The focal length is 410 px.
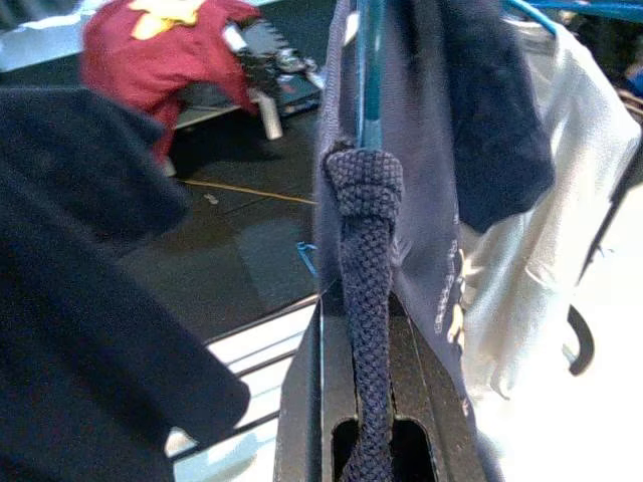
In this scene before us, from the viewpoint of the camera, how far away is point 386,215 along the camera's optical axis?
0.074m

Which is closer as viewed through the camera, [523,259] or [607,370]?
[523,259]

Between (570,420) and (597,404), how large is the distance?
0.225 feet

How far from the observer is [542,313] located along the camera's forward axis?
1.772 feet

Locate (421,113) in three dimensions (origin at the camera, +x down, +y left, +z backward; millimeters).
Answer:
(-46, -37, -152)

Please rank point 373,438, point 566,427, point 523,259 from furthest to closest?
point 566,427, point 523,259, point 373,438

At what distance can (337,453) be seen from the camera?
0.063m

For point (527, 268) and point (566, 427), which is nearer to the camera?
point (527, 268)

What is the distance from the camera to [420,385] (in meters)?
0.069

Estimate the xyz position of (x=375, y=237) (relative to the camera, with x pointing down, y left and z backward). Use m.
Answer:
(0.000, -0.010, -0.074)

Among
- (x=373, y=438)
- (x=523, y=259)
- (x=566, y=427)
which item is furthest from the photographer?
(x=566, y=427)

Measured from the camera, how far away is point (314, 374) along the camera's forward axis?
0.235ft

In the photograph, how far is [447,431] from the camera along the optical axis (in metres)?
0.063

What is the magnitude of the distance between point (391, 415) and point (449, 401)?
0.033 feet

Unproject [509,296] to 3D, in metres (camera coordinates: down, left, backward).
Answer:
(0.084, -0.260, -0.558)

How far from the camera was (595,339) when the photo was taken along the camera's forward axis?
883 millimetres

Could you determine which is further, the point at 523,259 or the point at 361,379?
the point at 523,259

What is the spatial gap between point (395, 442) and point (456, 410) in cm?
1.1

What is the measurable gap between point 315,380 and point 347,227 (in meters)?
0.028

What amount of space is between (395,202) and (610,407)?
982 mm

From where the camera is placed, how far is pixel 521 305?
551mm

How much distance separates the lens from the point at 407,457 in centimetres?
6.5
